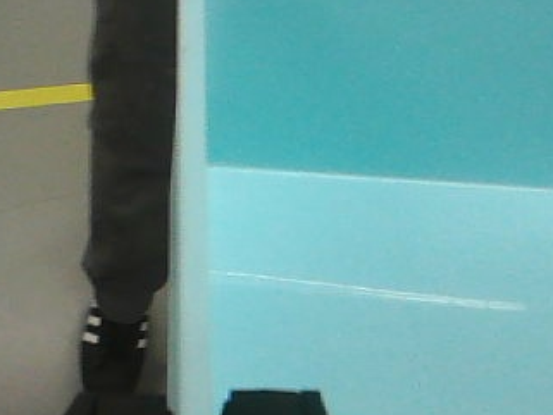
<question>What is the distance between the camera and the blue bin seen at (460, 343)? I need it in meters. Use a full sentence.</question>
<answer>The range from the camera to the blue bin seen at (460, 343) is 0.238 m.</answer>
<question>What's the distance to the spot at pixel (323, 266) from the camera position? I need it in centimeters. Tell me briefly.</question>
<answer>The depth of the spot at pixel (323, 266) is 25.0 cm.</answer>
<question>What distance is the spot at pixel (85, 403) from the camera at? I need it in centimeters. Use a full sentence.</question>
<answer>Seen from the camera, the spot at pixel (85, 403) lies at a depth of 10.5 cm.</answer>
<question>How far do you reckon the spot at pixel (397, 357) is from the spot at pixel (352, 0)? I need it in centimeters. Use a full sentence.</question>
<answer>The actual distance between the spot at pixel (397, 357) and the spot at pixel (352, 0) is close to 10.1 cm.</answer>
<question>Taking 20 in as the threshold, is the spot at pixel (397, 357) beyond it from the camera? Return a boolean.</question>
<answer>False</answer>
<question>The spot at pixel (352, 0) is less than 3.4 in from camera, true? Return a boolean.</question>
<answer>False</answer>
